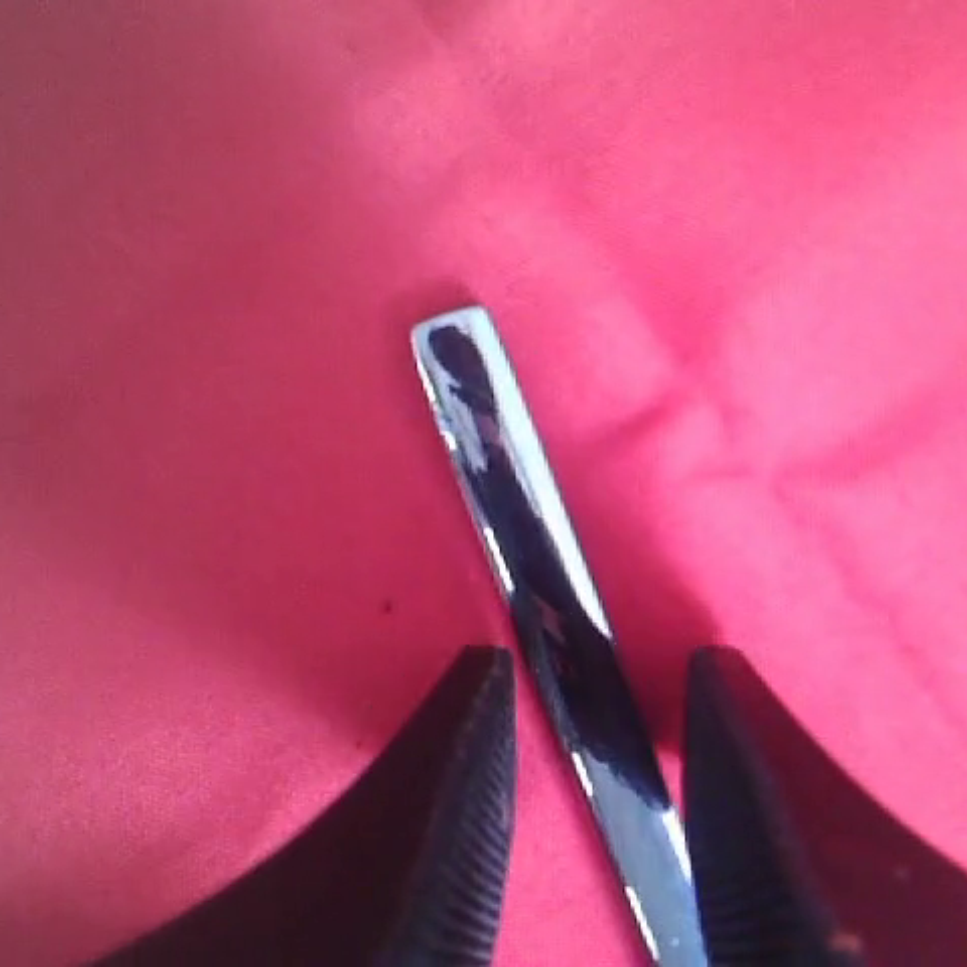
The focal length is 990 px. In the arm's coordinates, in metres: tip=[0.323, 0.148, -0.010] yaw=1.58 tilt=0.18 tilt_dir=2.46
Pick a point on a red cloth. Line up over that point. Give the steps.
Red cloth: at (861, 287)
Going straight down, the gripper lands at: (607, 722)
Gap right in the image ≈ 0.029 m
Gap up in the image ≈ 0.053 m
Image right, in the arm's axes = (cos(yaw), sin(yaw)) = (cos(1.58), sin(1.58)) = (-0.009, 1.000)
Image up, in the arm's axes = (-sin(yaw), cos(yaw)) = (-1.000, -0.009)
Move = gap right · image right + gap up · image up = 0.029 · (-0.009, 1.000) + 0.053 · (-1.000, -0.009) = (-0.053, 0.029) m
Target = tip + move = (0.323, 0.148) + (-0.053, 0.029) = (0.270, 0.177) m
Length of the move = √((-0.053)² + 0.029²) = 0.060 m
Lined up already (within 0.02 m)? 0.060 ≥ 0.02, so no
